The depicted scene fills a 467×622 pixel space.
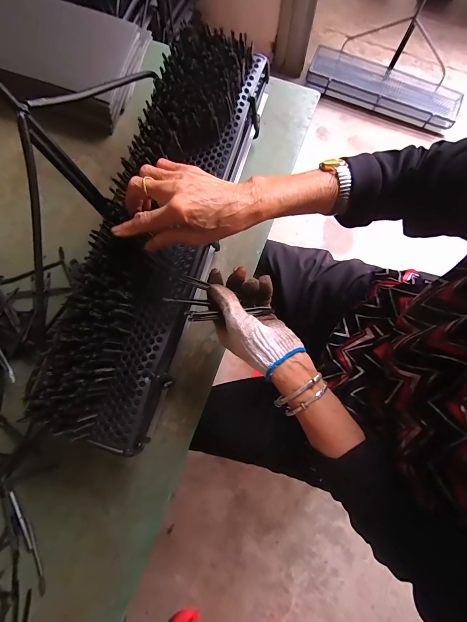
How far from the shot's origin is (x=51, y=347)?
35.9cm

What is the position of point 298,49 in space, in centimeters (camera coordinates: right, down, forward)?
(27.5, -109.6, 123.3)

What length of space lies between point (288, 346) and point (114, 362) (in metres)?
0.227

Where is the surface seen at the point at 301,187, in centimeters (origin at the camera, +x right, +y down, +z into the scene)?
(7.7, -13.8, 32.7)

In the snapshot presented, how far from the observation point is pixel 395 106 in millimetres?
1155

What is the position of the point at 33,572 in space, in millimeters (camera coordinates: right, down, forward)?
(-288, 379, 421)

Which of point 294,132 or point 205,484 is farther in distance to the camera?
point 205,484

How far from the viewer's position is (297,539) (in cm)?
96.3

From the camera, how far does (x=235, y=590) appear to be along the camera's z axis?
36.55 inches

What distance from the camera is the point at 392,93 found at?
1216 mm

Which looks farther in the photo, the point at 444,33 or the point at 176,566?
the point at 444,33

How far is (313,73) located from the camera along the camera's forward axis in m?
1.191

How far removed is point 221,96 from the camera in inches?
15.92

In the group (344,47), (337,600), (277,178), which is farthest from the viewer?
(344,47)

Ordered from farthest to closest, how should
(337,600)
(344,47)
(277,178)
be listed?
(344,47) → (337,600) → (277,178)

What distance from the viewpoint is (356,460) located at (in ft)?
1.023

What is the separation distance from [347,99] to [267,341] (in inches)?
53.67

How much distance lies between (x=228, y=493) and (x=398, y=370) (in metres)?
0.915

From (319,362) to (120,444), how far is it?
300 millimetres

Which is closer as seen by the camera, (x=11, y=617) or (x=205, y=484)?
(x=11, y=617)

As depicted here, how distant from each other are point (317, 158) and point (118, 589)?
1.432 metres

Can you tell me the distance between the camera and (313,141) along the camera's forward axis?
1219mm

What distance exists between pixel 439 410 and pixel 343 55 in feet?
4.974
